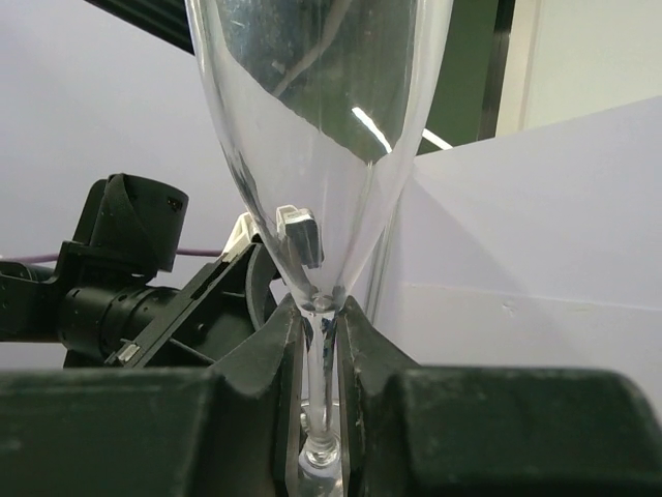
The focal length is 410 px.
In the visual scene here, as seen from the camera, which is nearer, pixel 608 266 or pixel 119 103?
pixel 608 266

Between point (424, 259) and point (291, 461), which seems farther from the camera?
point (424, 259)

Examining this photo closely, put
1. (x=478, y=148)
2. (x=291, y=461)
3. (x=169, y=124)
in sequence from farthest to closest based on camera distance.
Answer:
(x=478, y=148)
(x=169, y=124)
(x=291, y=461)

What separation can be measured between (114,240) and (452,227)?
0.760 metres

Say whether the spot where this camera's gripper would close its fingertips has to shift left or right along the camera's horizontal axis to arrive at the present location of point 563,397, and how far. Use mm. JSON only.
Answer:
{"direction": "right", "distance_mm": 21}

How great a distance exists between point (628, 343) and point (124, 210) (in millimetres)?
690

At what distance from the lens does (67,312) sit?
270 mm

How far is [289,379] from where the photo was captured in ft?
0.281

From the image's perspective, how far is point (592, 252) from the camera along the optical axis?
0.660 metres

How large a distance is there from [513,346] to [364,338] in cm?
73.7

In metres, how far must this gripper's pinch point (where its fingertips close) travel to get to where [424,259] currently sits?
0.836

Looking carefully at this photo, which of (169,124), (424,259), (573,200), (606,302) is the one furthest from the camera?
(424,259)

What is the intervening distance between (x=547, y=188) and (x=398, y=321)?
0.438 meters

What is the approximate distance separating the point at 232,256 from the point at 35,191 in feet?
1.890

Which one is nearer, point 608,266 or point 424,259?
point 608,266

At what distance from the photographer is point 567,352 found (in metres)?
0.661

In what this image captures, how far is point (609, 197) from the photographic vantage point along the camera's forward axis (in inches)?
25.49

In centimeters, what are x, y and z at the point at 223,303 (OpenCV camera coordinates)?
(-5.6, 2.8, 22.4)

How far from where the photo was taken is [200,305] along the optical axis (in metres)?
0.214

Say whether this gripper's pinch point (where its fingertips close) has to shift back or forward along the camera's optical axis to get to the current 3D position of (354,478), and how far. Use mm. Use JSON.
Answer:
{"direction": "back", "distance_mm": 74}

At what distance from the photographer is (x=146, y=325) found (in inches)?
9.04

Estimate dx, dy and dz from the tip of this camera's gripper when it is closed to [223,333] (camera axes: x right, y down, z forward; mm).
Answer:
(-51, 24, 61)

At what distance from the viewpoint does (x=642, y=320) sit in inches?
23.21

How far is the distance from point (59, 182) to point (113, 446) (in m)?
0.773

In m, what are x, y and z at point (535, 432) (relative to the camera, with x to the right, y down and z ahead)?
(0.016, 0.014, 0.031)

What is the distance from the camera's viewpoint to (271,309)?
237 millimetres

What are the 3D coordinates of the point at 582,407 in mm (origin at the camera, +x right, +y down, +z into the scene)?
(21, 12, 32)
